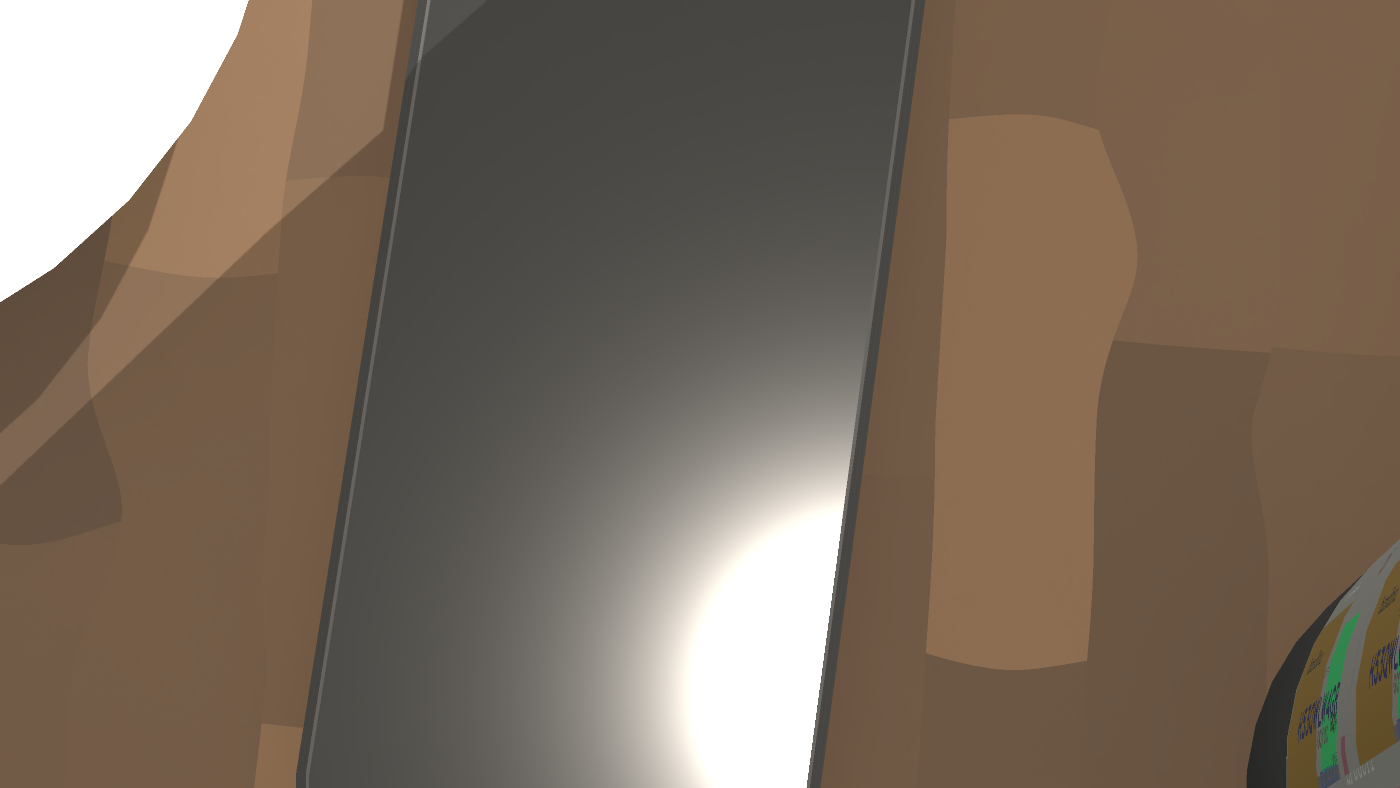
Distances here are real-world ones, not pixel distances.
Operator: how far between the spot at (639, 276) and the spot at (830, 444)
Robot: 3.6 cm
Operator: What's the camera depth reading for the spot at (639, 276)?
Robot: 59.3 cm
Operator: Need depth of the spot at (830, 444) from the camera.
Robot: 58.9 cm
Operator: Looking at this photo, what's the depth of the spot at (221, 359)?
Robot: 59.9 cm
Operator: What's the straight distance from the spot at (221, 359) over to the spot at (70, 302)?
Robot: 2.3 cm
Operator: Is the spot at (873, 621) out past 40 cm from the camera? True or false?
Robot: true
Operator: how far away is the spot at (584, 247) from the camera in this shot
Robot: 59.4 cm
